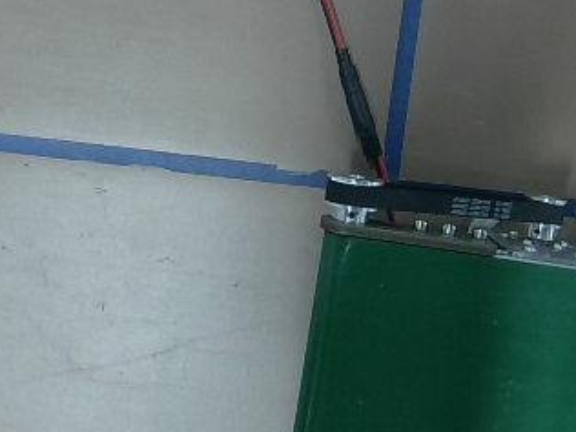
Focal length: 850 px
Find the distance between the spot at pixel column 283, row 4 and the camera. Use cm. around 44.5 centimeters
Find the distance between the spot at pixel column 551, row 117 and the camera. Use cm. around 45.5 centimeters
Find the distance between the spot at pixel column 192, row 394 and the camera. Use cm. around 48.2 centimeters
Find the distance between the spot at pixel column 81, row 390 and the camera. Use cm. around 48.2 centimeters
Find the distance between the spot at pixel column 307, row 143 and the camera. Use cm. around 45.8 centimeters
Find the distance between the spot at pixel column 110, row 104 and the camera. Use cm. around 45.5 centimeters
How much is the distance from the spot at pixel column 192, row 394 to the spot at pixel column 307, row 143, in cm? around 15.7 centimeters
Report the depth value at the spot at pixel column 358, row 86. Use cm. around 44.8 centimeters
